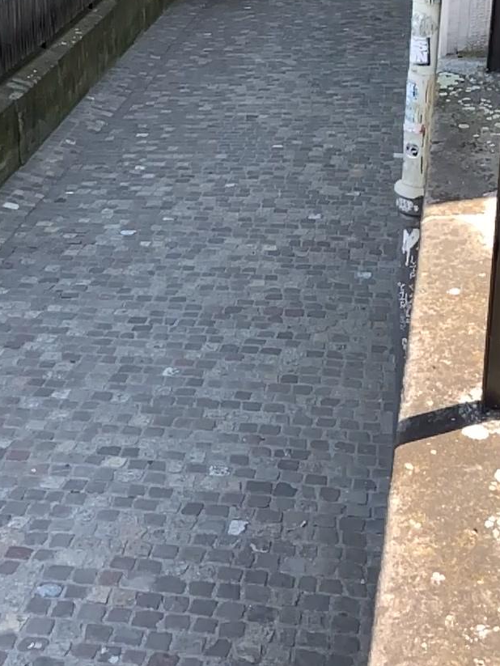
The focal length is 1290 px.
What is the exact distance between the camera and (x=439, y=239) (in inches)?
116

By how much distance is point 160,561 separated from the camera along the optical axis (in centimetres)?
490

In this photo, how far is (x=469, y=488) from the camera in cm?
223

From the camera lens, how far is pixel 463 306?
8.92 ft

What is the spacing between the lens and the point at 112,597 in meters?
4.67
